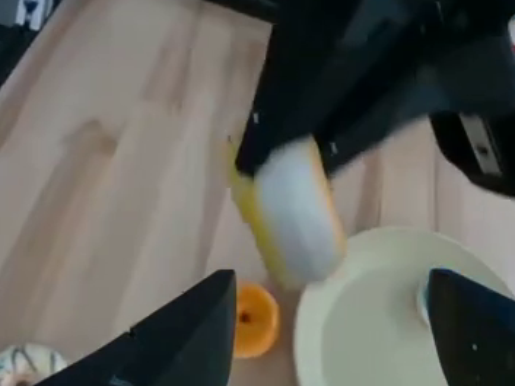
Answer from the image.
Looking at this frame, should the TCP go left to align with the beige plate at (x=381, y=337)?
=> No.
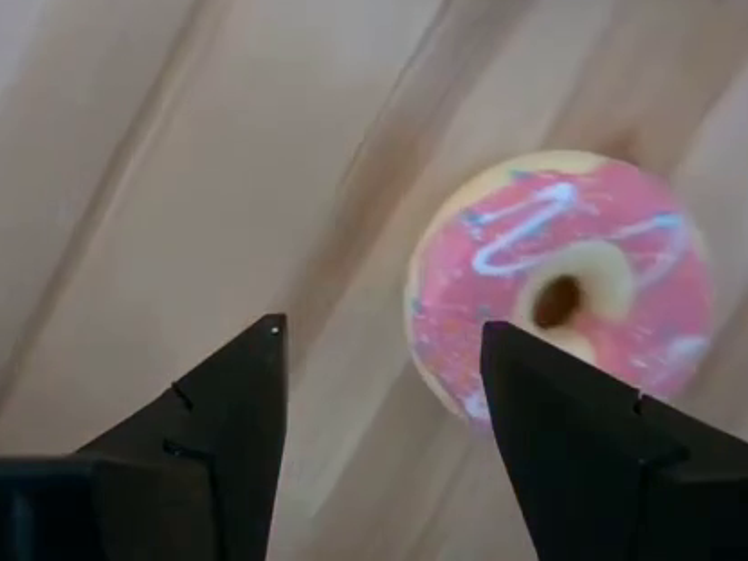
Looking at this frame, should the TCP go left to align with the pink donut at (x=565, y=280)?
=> No.
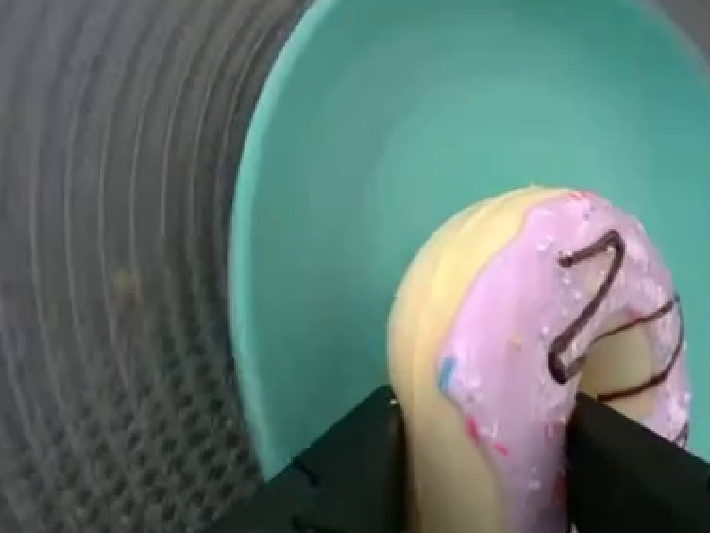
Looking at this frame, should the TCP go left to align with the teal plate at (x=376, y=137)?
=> Yes.
